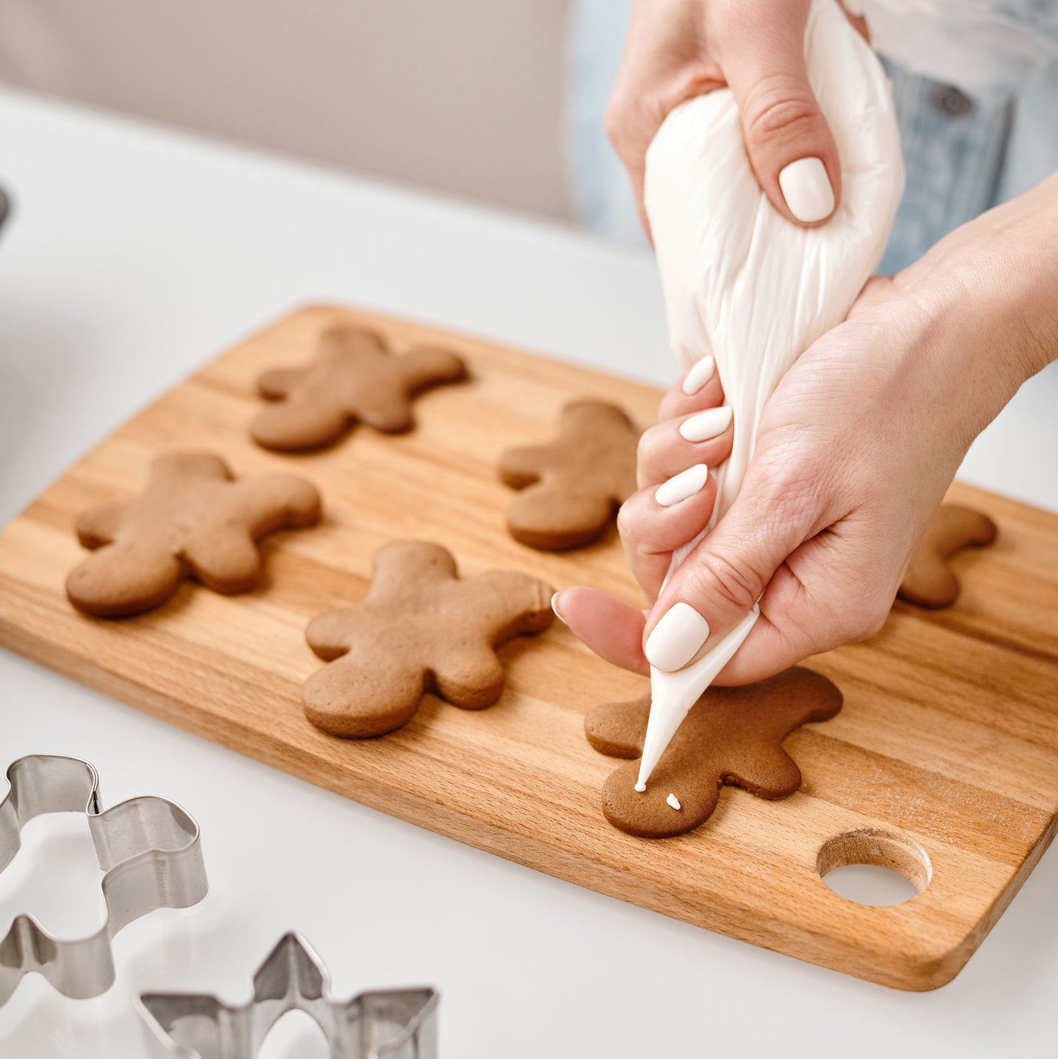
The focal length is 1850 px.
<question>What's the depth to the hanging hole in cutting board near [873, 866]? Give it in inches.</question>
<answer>~19.2 in</answer>
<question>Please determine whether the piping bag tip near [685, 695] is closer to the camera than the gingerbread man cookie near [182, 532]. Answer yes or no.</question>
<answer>yes</answer>
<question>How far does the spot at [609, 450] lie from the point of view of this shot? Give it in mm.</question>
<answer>~611 mm</answer>
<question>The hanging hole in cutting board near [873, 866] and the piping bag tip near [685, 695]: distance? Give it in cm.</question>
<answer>~6.8 cm</answer>
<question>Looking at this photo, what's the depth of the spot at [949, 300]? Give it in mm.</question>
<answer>~495 mm</answer>
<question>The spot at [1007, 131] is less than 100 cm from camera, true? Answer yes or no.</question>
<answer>yes</answer>
